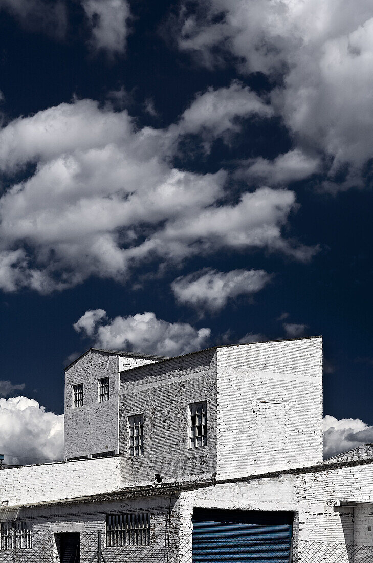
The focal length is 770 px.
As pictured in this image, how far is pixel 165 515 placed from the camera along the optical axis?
25641 millimetres

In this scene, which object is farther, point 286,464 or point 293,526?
point 286,464

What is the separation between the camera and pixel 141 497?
87.9 ft

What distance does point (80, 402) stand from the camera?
142 ft

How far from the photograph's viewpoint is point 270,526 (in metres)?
26.9

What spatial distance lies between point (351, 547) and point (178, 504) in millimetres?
7362

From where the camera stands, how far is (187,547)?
25.1 meters

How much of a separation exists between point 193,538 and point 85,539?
234 inches

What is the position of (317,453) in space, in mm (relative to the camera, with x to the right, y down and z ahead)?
(6116, 7984, 35594)

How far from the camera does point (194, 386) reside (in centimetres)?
3503

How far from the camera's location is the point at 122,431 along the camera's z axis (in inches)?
1550

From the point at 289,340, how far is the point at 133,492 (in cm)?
990

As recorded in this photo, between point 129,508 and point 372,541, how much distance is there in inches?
343

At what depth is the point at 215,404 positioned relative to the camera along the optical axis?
1325 inches

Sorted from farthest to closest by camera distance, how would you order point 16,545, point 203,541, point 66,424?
point 66,424, point 16,545, point 203,541

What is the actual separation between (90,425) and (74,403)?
2.49m

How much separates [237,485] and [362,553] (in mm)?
5549

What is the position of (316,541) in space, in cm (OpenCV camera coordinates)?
(464, 924, 2722)

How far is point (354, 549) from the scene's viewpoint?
2780 centimetres

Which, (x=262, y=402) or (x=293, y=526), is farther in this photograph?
(x=262, y=402)

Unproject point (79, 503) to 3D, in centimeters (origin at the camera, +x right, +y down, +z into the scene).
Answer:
(-419, 865, 2984)

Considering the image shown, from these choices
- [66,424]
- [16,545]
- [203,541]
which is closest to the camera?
[203,541]

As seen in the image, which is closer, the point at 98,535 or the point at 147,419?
the point at 98,535
